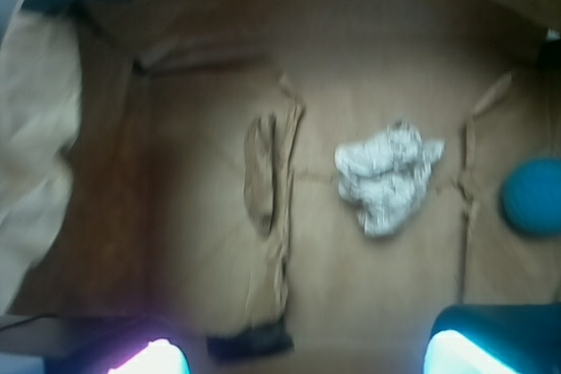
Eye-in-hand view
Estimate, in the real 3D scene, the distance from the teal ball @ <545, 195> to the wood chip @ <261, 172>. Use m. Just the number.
0.140
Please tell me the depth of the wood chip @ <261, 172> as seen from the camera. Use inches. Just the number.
6.8
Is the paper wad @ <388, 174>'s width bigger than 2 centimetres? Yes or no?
Yes.
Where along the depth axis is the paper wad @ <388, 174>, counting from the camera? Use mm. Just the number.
153
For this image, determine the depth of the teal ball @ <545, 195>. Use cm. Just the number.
15.5
